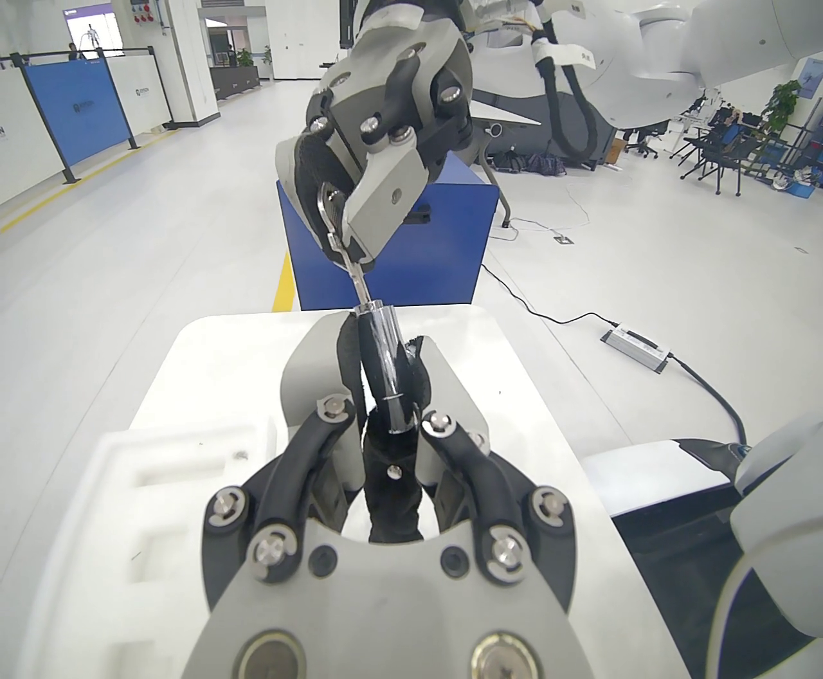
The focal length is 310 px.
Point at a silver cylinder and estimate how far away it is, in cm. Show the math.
Position in the image: (384, 357)
Opposite edges: (370, 301), (403, 431)
Apparent size = sqrt((403 - 370)^2 + (431 - 301)^2) = 134 px
Physical size: about 5.1 cm
Depth = focal length * physical size / apparent size = 310 * 5.1 / 134 = 11.8 cm
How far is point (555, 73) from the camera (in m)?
0.140
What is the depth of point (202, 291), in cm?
165.3
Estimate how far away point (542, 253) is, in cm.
225.7
